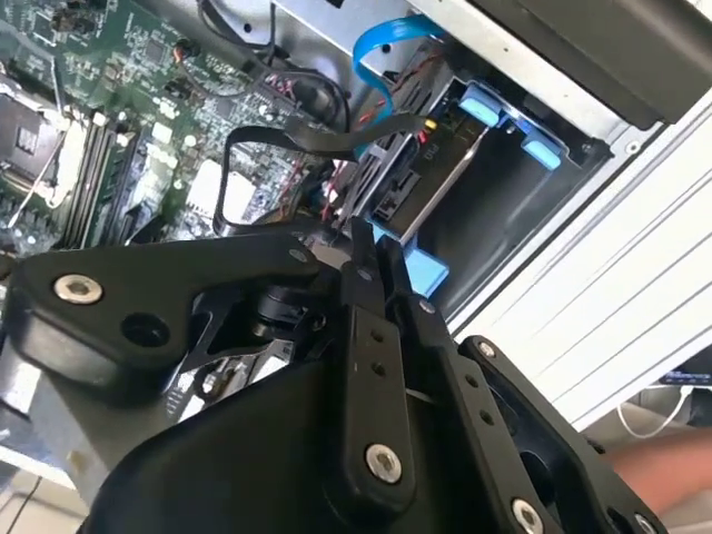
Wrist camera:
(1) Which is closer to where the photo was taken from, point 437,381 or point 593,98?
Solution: point 437,381
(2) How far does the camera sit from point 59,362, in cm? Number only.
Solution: 6.6
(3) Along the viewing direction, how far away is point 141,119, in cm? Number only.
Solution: 33.5
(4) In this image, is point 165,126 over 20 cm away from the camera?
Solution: yep
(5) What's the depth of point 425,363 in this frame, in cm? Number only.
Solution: 10.6
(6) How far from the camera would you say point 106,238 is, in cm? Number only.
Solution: 38.2
